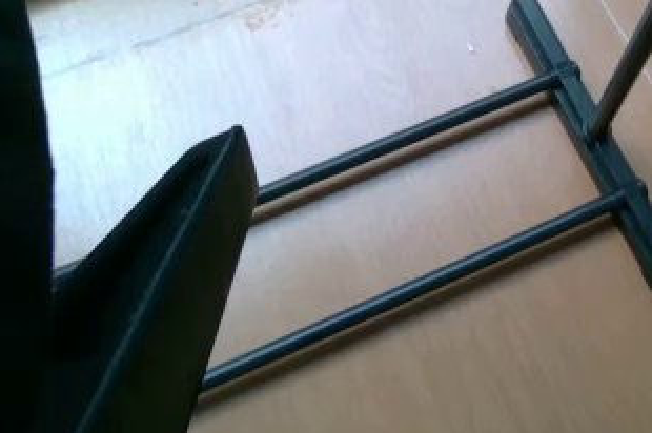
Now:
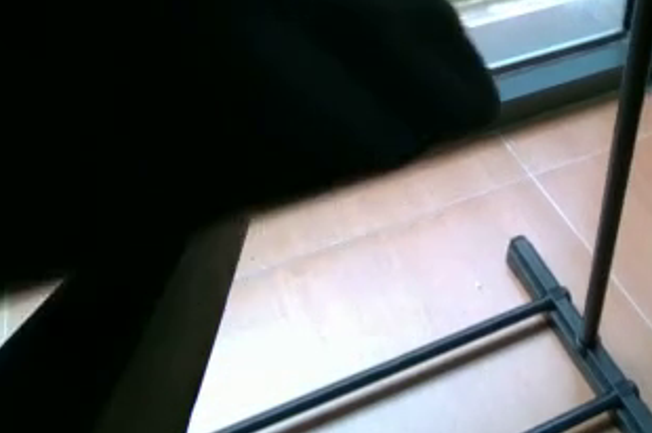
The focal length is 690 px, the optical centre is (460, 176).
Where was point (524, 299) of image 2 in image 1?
[526, 72]
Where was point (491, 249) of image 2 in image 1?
[488, 3]
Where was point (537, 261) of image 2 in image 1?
[543, 26]
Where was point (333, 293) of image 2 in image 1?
[295, 53]
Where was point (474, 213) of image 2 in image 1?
out of view
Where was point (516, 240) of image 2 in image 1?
out of view
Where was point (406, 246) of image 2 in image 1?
out of view
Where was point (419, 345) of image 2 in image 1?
[399, 123]
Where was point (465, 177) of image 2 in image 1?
out of view
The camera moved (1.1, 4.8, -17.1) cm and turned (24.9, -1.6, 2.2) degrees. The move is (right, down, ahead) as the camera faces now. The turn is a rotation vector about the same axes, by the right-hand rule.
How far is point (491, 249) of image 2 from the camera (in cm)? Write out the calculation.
In image 1: (488, 3)
Lens distortion: small
Corrected for the turn = (488, 3) rotated by (-24.9, 1.6, -2.2) degrees = (506, 307)
Parallax in y = 307 - 249 = 58 px
Pixels from centre = 307 - 176 = 131 px
Depth = (focal length × move down - pixels from centre × move ahead) / parallax = (690 × 4.8 - 131 × (-17.1)) / 58 = (3312 - (-2240.1)) / 58 = 5552.1 / 58 = 95.7 cm
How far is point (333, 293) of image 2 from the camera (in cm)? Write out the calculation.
In image 1: (295, 53)
Lens distortion: small
Corrected for the turn = (295, 53) rotated by (-24.9, 1.6, -2.2) degrees = (314, 364)
Parallax in y = 364 - 293 = 71 px
Pixels from centre = 364 - 176 = 188 px
Depth = (focal length × move down - pixels from centre × move ahead) / parallax = (690 × 4.8 - 188 × (-17.1)) / 71 = (3312 - (-3214.8)) / 71 = 6526.8 / 71 = 91.9 cm
